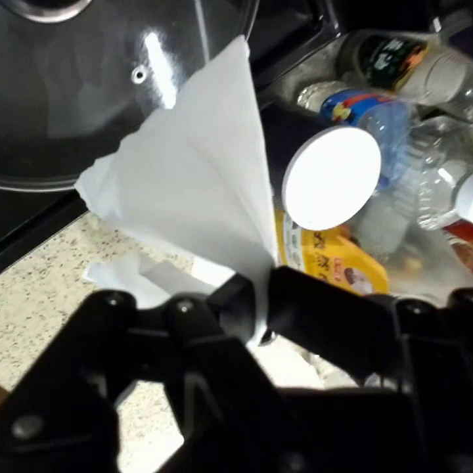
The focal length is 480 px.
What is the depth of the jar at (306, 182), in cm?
35.8
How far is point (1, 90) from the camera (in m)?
0.31
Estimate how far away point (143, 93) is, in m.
0.35
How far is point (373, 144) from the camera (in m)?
0.37
